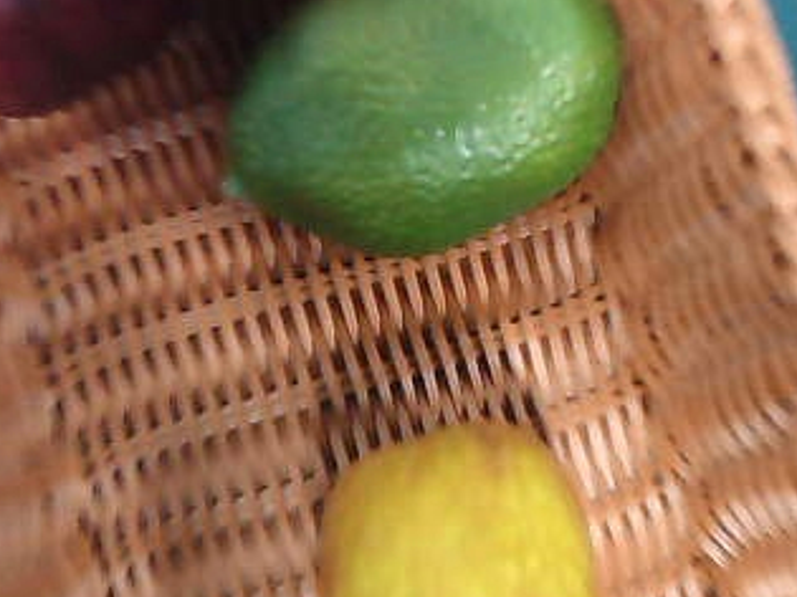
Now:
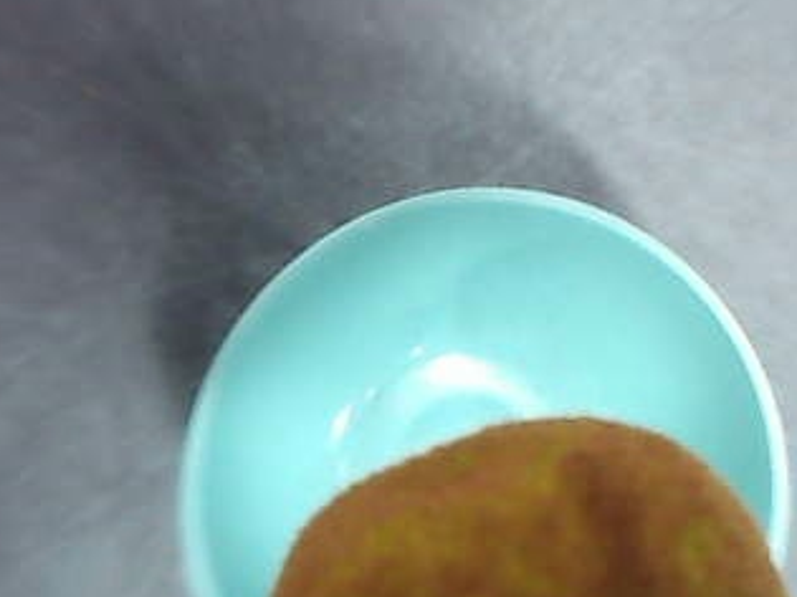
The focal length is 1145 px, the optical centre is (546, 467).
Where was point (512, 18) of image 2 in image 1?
out of view
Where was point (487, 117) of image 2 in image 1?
out of view
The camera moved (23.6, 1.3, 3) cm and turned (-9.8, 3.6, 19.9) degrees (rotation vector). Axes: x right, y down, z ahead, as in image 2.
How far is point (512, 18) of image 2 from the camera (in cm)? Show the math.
Same point in image 1: out of view, so can't triangulate
Estimated depth ≈ 27.8 cm
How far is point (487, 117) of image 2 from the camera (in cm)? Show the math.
Same point in image 1: out of view, so can't triangulate
Estimated depth ≈ 27.8 cm
